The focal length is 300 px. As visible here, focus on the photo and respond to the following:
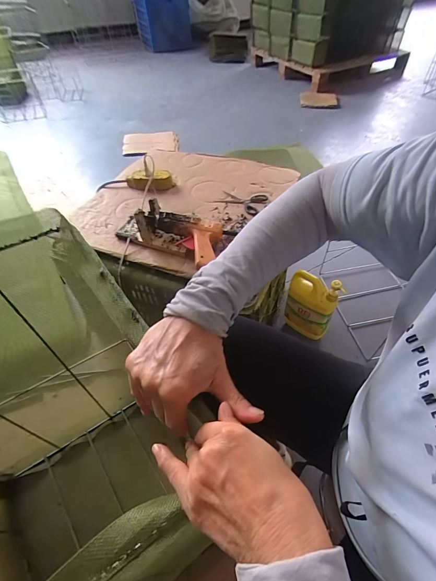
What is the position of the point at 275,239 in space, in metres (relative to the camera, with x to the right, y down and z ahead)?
(0.065, -0.054, 0.329)

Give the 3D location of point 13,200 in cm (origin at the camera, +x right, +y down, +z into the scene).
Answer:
(-94.9, -40.8, 152.7)

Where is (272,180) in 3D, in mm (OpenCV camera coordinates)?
(173, -331, 950)

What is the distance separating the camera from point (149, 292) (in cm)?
76.0

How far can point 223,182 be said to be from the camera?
95.9 centimetres

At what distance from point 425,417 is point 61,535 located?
0.77 m

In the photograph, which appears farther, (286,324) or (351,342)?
(286,324)

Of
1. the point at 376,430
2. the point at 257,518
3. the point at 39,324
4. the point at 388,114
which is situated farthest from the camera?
the point at 388,114

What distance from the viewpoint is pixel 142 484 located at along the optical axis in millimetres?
689

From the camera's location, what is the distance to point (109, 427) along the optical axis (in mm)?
789

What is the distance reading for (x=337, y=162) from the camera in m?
1.80

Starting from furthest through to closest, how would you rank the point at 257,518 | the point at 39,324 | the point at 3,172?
1. the point at 3,172
2. the point at 39,324
3. the point at 257,518

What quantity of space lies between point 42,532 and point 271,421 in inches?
23.41

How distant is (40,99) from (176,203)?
2087 millimetres

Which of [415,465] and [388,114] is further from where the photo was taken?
[388,114]

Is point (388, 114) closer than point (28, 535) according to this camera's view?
No

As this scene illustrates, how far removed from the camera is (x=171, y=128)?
91.53 inches

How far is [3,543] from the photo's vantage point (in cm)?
63.5

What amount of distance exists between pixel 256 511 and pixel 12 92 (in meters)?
2.81

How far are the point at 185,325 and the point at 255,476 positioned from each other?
143 millimetres

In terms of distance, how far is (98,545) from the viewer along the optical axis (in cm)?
18.3

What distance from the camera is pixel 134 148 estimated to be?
1912mm

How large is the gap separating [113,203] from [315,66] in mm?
2255
